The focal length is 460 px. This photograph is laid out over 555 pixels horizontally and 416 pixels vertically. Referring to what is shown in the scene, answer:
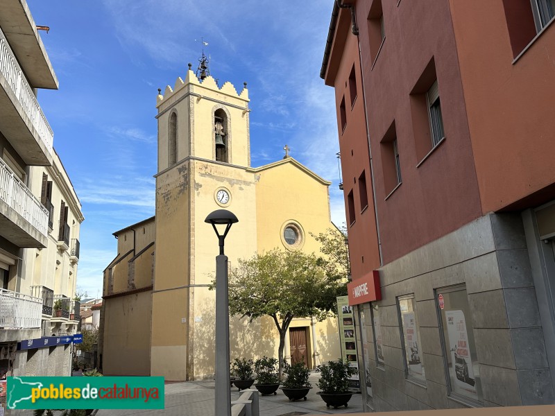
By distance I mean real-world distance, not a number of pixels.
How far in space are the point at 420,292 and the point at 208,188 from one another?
71.7ft

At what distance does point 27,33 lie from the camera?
12.5m

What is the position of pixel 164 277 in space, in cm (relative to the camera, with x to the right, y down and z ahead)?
(-681, 419, 2775)

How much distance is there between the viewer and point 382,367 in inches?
394

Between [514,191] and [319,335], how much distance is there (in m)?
26.2

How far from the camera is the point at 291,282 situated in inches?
875

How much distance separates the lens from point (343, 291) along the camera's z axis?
847 inches

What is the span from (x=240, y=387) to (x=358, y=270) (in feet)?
33.7

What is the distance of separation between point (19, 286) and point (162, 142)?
1797 centimetres

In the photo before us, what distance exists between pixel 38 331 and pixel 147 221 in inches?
864

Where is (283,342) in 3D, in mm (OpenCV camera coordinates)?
(278, 6358, 21781)

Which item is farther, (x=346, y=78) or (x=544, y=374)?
(x=346, y=78)

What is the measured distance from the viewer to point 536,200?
14.0ft

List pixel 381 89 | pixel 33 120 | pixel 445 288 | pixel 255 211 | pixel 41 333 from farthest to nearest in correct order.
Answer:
pixel 255 211
pixel 41 333
pixel 33 120
pixel 381 89
pixel 445 288

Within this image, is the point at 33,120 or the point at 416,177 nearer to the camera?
the point at 416,177

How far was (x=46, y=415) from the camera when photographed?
1060cm

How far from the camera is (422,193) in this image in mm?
7012

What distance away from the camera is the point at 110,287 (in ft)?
119

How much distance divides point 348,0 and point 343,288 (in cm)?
1365

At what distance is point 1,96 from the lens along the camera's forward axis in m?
10.7

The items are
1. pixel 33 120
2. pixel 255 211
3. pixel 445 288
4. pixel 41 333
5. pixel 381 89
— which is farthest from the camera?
pixel 255 211

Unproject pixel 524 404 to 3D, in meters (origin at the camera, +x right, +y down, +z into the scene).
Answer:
(2.23, 1.78, 4.18)

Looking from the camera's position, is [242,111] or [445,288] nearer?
[445,288]
